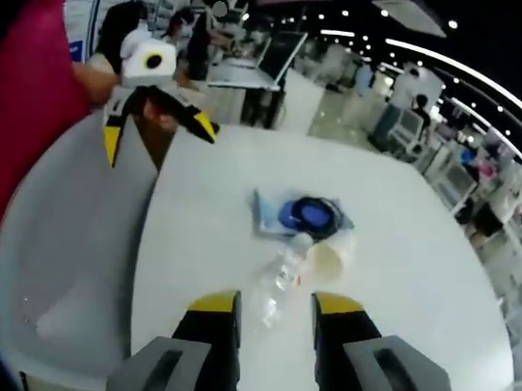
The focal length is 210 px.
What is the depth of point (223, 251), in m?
0.325
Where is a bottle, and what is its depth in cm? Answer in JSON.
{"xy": [272, 292], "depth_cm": 24.6}
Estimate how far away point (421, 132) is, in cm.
221.5
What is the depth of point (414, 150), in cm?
242.4
